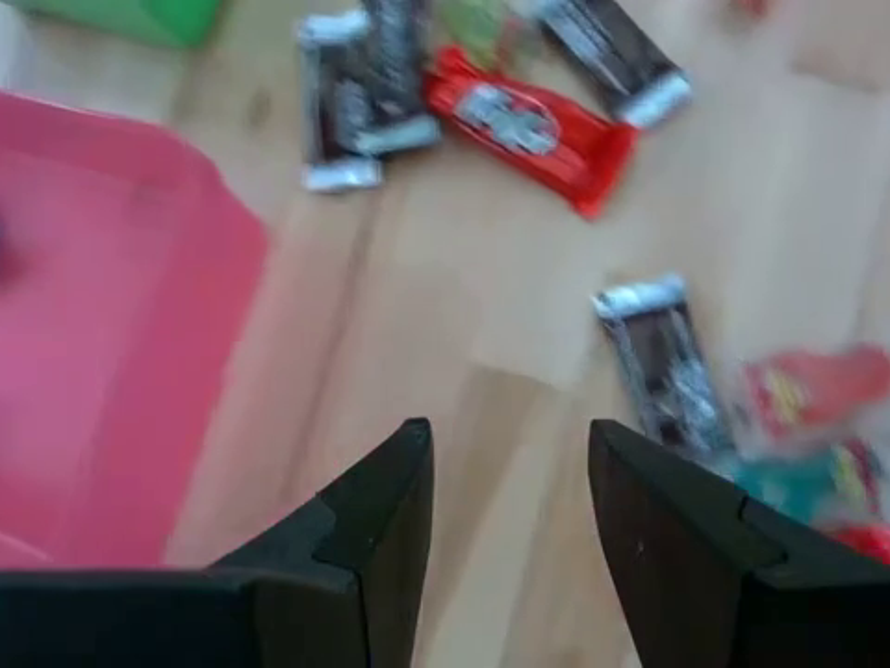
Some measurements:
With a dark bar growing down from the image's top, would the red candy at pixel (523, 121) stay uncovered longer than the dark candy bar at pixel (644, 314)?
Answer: No.
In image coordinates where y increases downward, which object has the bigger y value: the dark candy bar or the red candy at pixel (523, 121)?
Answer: The dark candy bar.
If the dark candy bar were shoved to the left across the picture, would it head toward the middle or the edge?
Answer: The middle.
